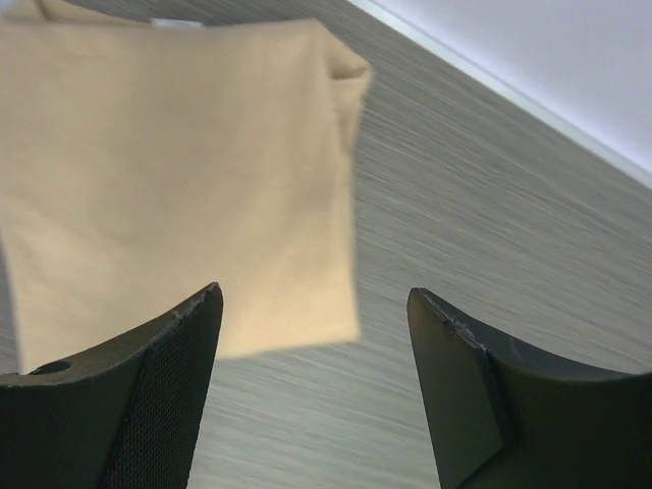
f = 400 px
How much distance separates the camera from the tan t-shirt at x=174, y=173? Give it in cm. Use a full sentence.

The estimated depth of the tan t-shirt at x=174, y=173 from the camera is 27.2 cm.

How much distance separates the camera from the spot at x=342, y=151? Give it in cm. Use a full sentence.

The estimated depth of the spot at x=342, y=151 from the camera is 29.6 cm.

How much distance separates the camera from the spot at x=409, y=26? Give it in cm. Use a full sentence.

The estimated depth of the spot at x=409, y=26 from the camera is 29.9 cm.

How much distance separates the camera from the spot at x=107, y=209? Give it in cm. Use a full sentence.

The estimated depth of the spot at x=107, y=209 from the camera is 26.5 cm.

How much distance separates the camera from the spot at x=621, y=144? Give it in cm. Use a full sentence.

The estimated depth of the spot at x=621, y=144 from the camera is 34.1 cm.

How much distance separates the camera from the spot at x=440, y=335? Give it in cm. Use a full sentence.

The estimated depth of the spot at x=440, y=335 from the camera is 11.2 cm.

